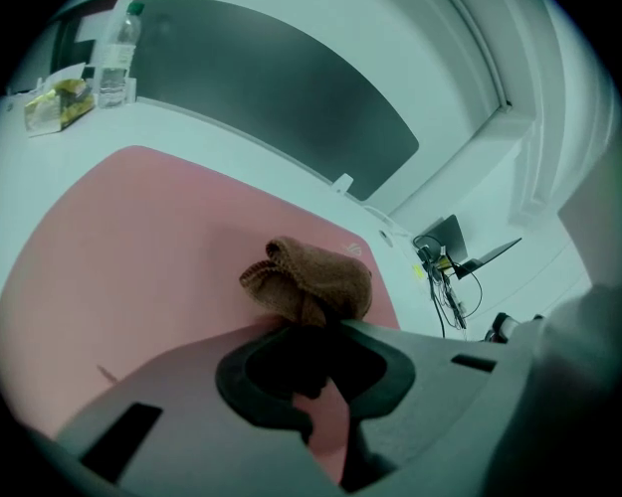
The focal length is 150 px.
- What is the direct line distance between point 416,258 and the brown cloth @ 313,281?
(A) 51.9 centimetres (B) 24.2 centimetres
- (A)
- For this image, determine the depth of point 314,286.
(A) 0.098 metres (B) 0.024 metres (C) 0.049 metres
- (A)
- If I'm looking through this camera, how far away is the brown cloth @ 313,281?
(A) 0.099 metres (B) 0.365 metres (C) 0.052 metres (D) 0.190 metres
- (A)
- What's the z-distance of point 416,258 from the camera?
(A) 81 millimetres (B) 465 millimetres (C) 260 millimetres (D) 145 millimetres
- (B)
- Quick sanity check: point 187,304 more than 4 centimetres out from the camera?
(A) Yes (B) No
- (A)
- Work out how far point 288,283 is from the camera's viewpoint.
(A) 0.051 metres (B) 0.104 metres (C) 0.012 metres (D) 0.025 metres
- (B)
